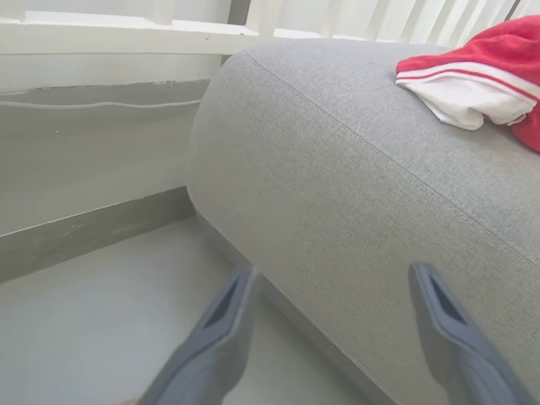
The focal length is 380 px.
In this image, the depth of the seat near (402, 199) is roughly 13.3 in.
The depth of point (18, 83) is 31.7 in.
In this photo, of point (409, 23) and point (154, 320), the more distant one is point (409, 23).
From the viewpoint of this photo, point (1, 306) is 19.8 in away.
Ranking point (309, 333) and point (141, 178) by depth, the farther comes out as point (141, 178).
